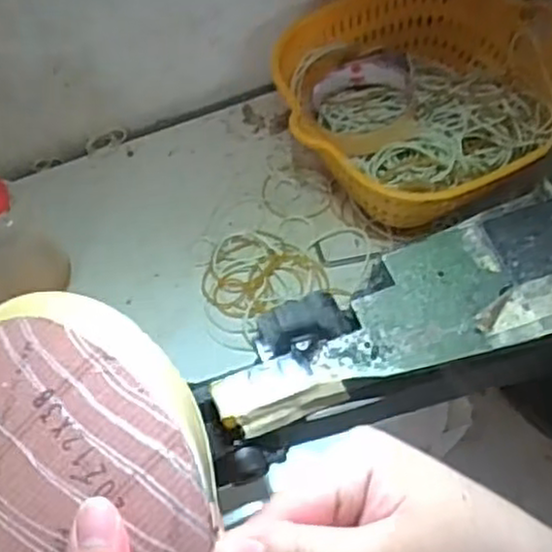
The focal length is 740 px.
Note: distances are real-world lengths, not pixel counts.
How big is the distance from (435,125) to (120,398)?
0.38 meters

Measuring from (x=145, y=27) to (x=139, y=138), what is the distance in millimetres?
96

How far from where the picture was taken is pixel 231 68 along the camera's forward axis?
64.5 centimetres

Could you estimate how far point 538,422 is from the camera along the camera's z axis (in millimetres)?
503

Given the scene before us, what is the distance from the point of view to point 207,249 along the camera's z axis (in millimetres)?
583

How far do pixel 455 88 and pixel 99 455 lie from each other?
43.8cm

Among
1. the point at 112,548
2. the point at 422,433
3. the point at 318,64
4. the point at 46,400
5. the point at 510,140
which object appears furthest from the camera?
the point at 318,64

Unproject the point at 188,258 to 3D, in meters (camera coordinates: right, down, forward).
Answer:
(-0.068, -0.013, 0.580)

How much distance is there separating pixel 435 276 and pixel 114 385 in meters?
0.17

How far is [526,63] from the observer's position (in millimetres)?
603

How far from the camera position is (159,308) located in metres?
0.56

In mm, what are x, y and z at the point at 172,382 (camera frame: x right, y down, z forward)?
(-38, 39, 264)

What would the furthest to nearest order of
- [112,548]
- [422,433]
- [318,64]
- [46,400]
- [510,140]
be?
[318,64], [510,140], [422,433], [46,400], [112,548]

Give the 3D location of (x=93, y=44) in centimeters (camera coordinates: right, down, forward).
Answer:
(-13.6, -17.0, 57.1)

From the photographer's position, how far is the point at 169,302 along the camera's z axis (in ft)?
1.84

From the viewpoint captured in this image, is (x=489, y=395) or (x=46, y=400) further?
(x=489, y=395)

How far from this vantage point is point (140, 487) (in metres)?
0.25

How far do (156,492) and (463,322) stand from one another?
17.3 centimetres

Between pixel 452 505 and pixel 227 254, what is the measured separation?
14.07 inches

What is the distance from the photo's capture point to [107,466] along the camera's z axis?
0.25 m

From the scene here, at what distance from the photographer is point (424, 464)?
26.2cm

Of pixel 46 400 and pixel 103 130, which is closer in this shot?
pixel 46 400

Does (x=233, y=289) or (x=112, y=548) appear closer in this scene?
(x=112, y=548)
